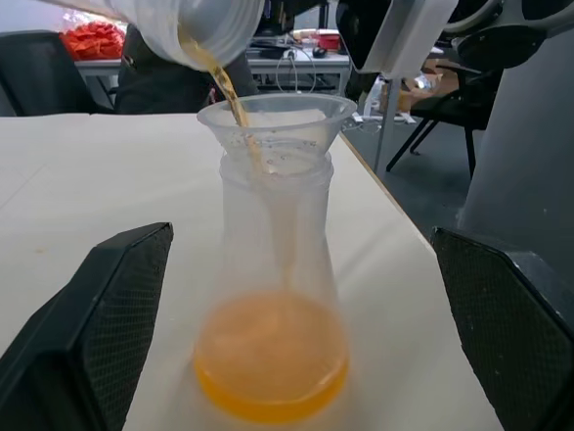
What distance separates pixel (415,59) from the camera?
18.2 centimetres

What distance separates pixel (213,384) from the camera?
21.9 centimetres

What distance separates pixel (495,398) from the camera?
7.4 centimetres

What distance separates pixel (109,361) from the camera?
6.3 centimetres

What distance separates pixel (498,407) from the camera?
7.4 centimetres

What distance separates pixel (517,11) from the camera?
23.2 centimetres

